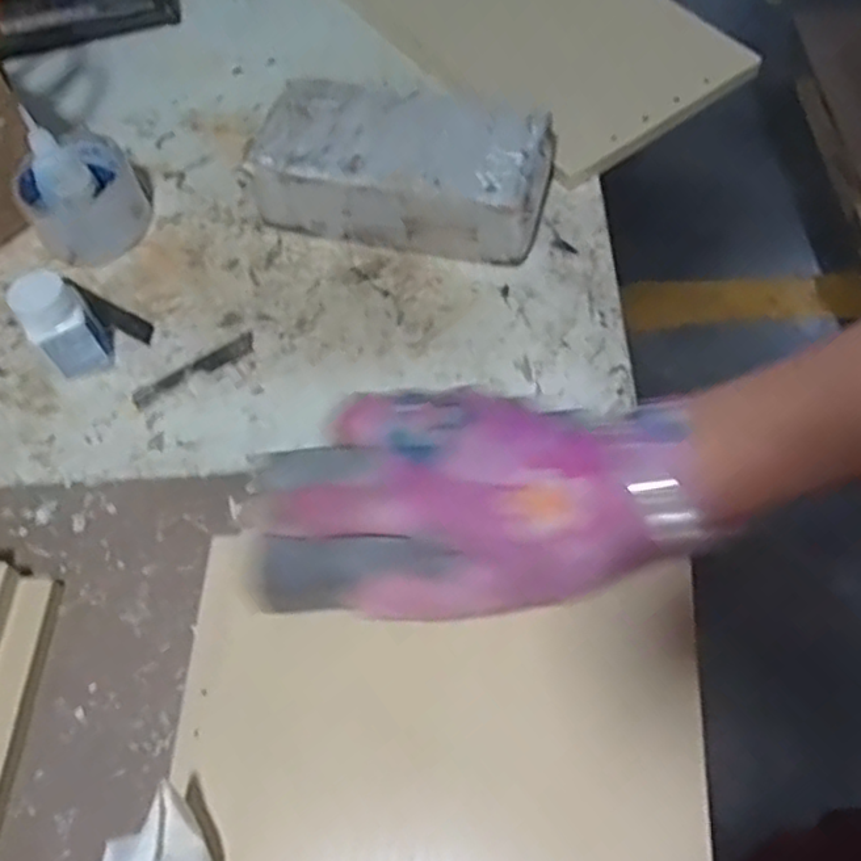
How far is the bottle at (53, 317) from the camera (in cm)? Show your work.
Endpoints: (23, 275), (98, 372)
Physical span ≈ 8.1 cm
Span in pixels = √((98 - 23)² + (372 - 275)²) = 123 px
Focal length ≈ 820 px
Distance from the camera = focal length · physical span / span in pixels = 820 · 8.1 / 123 = 54.0 cm
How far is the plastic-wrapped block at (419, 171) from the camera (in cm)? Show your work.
Endpoints: (249, 143), (547, 195)
Physical span ≈ 21.9 cm
Span in pixels = √((547 - 249)² + (195 - 143)²) = 303 px
Distance from the camera = focal length · physical span / span in pixels = 820 · 21.9 / 303 = 59.3 cm
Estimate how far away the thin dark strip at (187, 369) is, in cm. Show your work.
Endpoints: (134, 404), (253, 340)
Physical span ≈ 9.3 cm
Span in pixels = √((253 - 134)² + (404 - 340)²) = 135 px
Distance from the camera = focal length · physical span / span in pixels = 820 · 9.3 / 135 = 56.5 cm
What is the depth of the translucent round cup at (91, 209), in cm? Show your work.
Endpoints: (51, 143), (113, 260)
Physical span ≈ 9.9 cm
Span in pixels = √((113 - 51)² + (260 - 143)²) = 132 px
Distance from the camera = focal length · physical span / span in pixels = 820 · 9.9 / 132 = 61.5 cm
